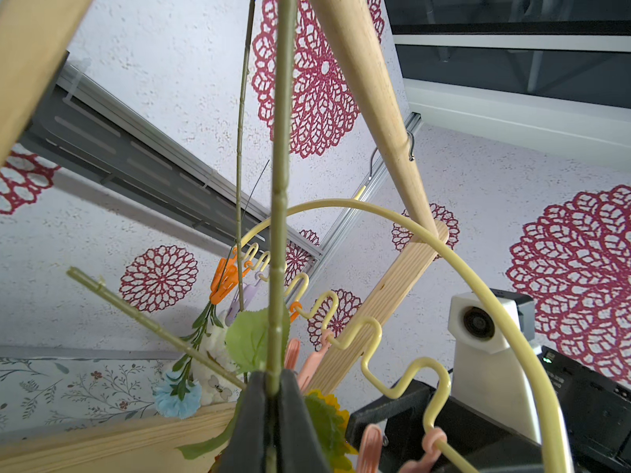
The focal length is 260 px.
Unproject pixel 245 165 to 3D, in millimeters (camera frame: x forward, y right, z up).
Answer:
(573, -159, 149)

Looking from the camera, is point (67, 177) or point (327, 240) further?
point (327, 240)

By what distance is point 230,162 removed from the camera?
0.54 m

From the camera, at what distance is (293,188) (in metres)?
0.71

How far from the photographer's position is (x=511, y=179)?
777 mm

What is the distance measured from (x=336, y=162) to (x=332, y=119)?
0.400ft

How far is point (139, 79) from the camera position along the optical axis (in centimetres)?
35.7

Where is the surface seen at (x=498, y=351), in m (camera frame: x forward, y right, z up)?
(0.193, 0.118, -0.070)

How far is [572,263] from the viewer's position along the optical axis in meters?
0.67

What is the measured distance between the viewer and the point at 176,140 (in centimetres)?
44.0

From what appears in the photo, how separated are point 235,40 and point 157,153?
22.8cm

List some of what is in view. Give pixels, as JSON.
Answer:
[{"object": "orange pin", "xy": [223, 278]}, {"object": "light-blue carnation", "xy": [177, 395]}, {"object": "sunflower", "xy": [328, 404]}]

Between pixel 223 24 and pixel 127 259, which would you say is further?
pixel 127 259

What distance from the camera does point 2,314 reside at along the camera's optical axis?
0.36m

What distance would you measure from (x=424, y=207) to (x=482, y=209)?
50.4cm

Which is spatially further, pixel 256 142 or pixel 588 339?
pixel 588 339

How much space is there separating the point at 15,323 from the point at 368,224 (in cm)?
88.1

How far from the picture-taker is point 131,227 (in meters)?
0.45
